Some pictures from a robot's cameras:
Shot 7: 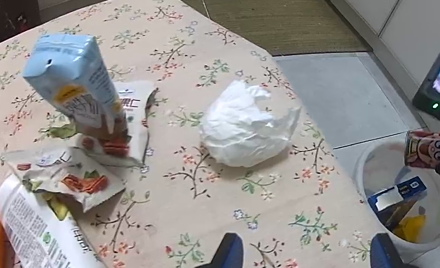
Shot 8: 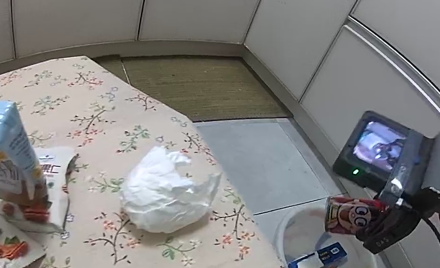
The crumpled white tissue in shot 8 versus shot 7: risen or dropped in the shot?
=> Dropped.
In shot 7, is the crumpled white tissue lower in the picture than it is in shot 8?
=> No.
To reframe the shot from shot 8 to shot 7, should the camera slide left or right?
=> Left.
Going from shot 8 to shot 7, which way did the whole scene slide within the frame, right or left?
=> Right.
